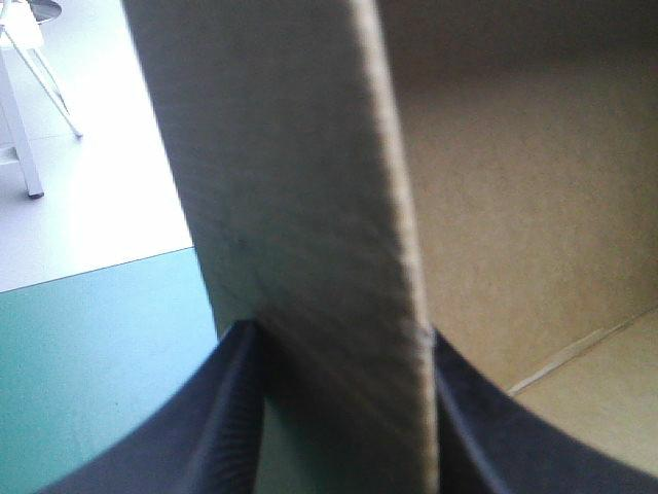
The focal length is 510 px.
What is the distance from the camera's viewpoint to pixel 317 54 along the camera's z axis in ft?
0.243

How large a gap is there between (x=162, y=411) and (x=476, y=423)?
0.047 m

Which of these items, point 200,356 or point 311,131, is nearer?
point 311,131

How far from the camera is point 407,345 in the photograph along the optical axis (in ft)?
0.253

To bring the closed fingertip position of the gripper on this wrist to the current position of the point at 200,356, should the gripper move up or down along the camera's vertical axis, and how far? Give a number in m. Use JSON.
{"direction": "down", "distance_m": 0.112}

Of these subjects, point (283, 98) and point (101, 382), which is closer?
point (283, 98)

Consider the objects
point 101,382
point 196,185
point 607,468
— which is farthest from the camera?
point 101,382

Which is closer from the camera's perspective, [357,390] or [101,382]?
[357,390]

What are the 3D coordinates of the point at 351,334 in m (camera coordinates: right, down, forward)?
(0.004, 0.019, 0.086)

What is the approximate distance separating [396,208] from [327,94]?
0.065ft

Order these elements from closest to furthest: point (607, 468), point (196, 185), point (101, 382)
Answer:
1. point (607, 468)
2. point (196, 185)
3. point (101, 382)

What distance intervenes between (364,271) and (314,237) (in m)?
0.013

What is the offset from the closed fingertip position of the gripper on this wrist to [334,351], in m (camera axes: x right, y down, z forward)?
(0.000, -0.008, -0.028)

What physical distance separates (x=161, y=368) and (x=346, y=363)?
486 mm

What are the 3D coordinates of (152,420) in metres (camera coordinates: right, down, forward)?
(-0.026, 0.030, 0.077)

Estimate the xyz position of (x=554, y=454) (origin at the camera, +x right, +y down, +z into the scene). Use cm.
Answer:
(2.9, 2.9, 6.4)

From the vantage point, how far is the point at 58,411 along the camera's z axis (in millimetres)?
480

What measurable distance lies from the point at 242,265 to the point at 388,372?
0.047 meters

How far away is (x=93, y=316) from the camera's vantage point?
22.19 inches

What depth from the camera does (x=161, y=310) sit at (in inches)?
22.90

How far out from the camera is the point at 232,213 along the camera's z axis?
111 mm

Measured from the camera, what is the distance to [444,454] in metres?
0.080

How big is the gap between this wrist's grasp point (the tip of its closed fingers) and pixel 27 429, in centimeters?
46.3

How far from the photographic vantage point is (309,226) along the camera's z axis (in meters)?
0.087

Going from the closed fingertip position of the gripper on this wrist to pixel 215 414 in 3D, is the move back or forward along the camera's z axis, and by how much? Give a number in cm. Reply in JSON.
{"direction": "back", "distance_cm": 4.2}

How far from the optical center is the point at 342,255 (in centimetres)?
8.2
